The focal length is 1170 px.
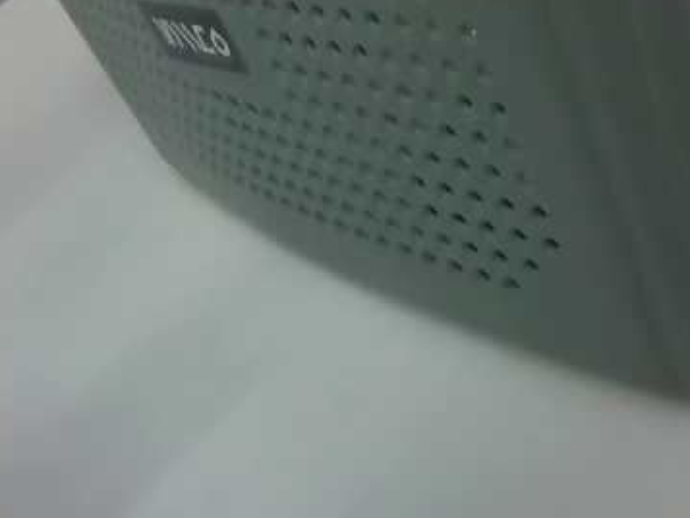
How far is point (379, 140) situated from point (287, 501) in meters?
0.110

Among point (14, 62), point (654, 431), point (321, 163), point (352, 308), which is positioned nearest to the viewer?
point (654, 431)

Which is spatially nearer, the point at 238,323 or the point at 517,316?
the point at 517,316

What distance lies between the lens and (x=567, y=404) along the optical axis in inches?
12.89

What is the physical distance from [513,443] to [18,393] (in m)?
0.210

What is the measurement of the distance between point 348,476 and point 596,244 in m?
0.108

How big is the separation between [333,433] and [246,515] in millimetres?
36

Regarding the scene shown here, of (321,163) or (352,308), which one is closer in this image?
(321,163)

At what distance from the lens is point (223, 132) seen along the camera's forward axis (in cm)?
39.9

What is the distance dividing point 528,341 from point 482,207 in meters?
0.054

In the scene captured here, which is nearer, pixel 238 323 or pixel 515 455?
pixel 515 455

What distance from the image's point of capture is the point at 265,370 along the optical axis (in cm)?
39.3

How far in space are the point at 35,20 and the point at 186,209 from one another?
318 mm

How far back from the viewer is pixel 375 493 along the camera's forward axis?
1.085 ft

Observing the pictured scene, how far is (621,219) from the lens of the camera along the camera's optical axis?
0.266 m

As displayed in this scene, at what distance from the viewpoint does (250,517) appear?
34.5cm

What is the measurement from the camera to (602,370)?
0.319 meters

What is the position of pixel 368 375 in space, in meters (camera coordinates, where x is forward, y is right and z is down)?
(0.370, 0.007, 0.037)

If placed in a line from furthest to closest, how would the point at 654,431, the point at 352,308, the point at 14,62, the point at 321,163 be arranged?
1. the point at 14,62
2. the point at 352,308
3. the point at 321,163
4. the point at 654,431

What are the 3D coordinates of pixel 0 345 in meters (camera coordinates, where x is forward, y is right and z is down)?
(0.476, -0.142, 0.035)

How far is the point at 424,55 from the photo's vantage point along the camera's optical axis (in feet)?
0.893

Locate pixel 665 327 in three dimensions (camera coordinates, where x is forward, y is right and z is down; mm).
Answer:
(286, 76, 17)

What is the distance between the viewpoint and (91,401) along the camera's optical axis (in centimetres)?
42.1
